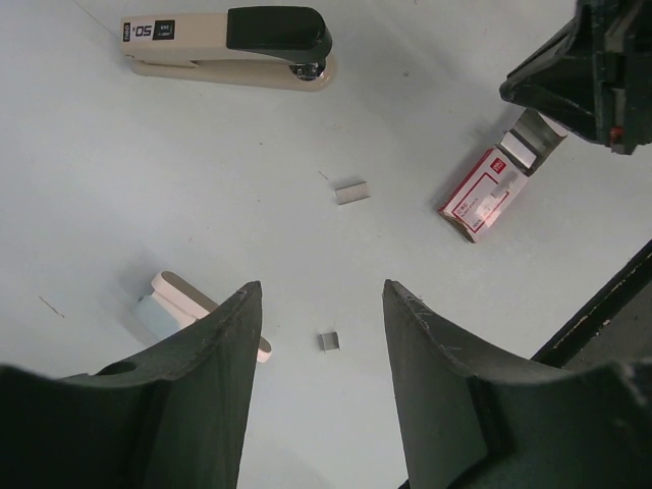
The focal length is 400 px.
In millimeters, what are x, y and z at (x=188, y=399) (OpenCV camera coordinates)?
(-25, 27, 71)

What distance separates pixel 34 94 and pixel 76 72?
0.117 ft

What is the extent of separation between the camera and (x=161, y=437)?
0.061 m

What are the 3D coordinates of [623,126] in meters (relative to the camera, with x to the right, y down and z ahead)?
(0.158, -0.065, 0.211)

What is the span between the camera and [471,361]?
78 mm

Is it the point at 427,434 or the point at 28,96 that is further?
the point at 28,96

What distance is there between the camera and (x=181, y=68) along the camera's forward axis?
300 mm

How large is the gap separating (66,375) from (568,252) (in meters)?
0.422

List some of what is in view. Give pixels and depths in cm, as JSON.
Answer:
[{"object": "stapler", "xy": [230, 46], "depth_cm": 25.7}, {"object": "table", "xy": [427, 61], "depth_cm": 31.8}, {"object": "staple bar", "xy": [329, 342], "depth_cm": 32.3}]

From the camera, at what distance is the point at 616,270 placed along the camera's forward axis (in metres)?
0.341

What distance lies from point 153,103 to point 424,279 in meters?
0.255

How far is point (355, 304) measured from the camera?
0.323 m

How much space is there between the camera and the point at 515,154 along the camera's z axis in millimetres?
321

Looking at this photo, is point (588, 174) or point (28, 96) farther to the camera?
point (588, 174)

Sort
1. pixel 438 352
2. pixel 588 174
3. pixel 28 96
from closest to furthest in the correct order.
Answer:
pixel 438 352 < pixel 28 96 < pixel 588 174

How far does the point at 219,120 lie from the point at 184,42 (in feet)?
0.199

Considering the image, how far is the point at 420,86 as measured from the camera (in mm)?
319

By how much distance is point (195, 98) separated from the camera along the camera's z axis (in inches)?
12.09
